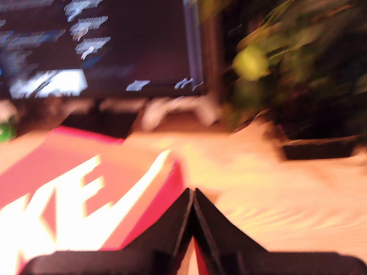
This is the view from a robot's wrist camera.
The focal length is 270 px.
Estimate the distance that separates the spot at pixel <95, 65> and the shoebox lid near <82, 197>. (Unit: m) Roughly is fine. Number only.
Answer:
0.25
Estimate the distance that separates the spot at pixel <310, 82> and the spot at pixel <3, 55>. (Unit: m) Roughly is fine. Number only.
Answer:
0.52
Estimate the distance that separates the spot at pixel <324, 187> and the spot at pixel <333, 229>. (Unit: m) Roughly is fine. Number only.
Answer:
0.07
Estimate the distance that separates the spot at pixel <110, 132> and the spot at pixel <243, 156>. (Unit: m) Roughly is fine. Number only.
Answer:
0.30
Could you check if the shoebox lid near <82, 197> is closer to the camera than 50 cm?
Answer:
yes
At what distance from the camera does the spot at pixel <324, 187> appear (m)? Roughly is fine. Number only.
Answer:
0.41
